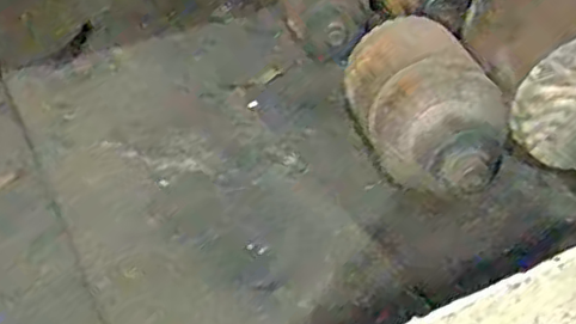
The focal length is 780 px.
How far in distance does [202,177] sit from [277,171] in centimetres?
3.1

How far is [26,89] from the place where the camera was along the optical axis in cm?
38.7

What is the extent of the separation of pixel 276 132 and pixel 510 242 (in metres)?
0.115

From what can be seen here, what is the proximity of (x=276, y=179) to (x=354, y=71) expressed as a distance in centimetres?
5.3

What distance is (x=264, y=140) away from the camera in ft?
1.090

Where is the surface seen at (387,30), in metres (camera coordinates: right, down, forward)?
(0.039, -0.051, 0.303)

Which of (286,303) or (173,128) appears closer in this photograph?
(286,303)

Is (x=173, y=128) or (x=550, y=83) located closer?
(x=550, y=83)

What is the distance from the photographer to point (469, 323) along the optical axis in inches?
9.22

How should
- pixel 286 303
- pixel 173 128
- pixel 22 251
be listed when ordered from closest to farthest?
1. pixel 286 303
2. pixel 22 251
3. pixel 173 128

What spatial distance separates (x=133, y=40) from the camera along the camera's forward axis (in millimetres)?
426

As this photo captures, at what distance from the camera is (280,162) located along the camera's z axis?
0.318 metres

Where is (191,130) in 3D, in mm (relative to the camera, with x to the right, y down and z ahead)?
(-42, -13, 341)

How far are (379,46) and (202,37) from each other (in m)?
0.145

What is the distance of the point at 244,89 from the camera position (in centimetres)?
36.6

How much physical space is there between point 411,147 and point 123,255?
0.109 meters

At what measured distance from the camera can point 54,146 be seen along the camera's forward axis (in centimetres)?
34.1

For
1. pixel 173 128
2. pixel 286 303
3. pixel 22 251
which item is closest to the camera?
pixel 286 303

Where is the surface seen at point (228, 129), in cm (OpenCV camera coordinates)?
(-2.6, -1.4, 34.1)

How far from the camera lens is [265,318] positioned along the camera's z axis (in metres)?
0.253

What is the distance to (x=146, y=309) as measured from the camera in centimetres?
25.8

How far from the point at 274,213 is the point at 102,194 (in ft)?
0.233

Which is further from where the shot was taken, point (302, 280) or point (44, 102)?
point (44, 102)
